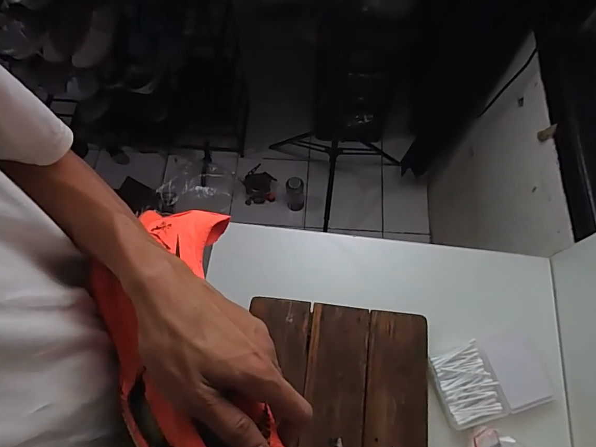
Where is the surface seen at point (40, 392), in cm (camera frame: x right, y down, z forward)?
(-15.3, 10.0, 22.9)

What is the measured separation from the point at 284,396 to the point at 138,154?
1.622 m

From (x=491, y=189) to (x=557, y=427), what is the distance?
0.611 meters

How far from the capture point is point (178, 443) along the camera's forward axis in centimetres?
25.1

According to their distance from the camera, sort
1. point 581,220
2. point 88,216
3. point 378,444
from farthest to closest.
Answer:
point 581,220 > point 378,444 > point 88,216

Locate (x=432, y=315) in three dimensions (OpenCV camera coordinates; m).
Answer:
(0.242, 0.167, 0.718)

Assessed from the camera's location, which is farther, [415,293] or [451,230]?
[451,230]

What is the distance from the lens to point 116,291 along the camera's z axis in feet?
1.018

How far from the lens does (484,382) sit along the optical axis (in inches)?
23.73

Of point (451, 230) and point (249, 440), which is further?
point (451, 230)

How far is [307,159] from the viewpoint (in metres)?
1.654

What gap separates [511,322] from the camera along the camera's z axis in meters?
0.694

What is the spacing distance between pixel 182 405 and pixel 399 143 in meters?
1.538

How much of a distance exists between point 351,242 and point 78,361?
523 millimetres

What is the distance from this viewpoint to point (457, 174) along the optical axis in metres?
1.305

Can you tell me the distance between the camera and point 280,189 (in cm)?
161.6

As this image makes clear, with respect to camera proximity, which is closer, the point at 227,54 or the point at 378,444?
the point at 378,444

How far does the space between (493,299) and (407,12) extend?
2.600 feet

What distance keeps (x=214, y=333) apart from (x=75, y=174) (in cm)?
17.4

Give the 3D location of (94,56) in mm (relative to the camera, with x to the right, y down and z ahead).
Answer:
(-590, -484, 1123)

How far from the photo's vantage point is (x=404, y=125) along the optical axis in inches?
59.77

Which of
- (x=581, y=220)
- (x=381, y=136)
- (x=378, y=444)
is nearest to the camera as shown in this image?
(x=378, y=444)

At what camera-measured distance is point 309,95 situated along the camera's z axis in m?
1.473
